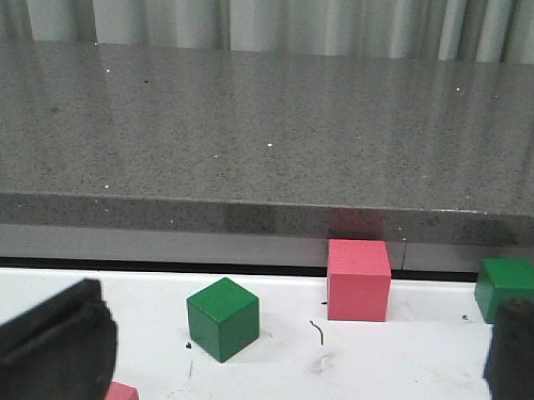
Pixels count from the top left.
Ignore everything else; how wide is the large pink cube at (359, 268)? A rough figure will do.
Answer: 6 cm
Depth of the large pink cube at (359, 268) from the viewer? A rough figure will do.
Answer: The depth is 51 cm.
